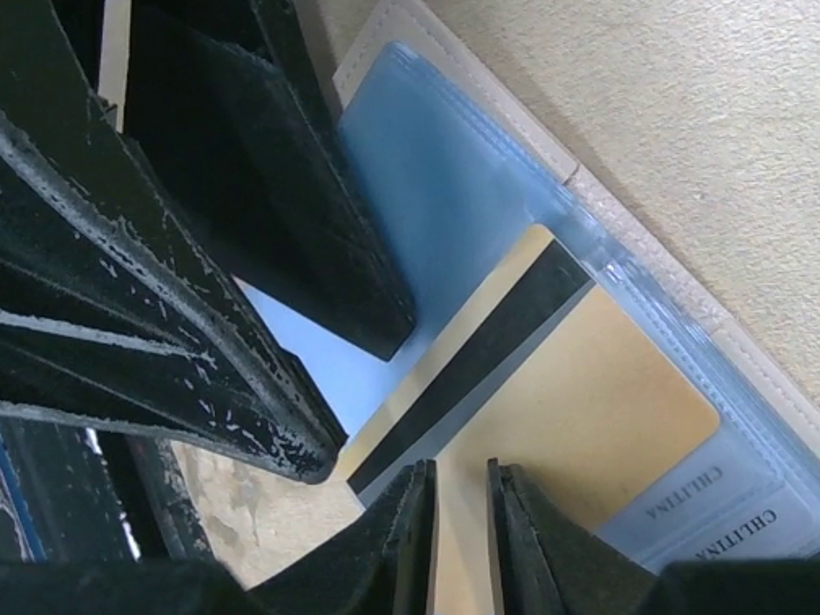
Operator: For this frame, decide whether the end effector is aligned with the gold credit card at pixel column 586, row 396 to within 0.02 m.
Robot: no
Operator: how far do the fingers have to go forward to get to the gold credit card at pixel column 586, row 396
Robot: about 0.01 m
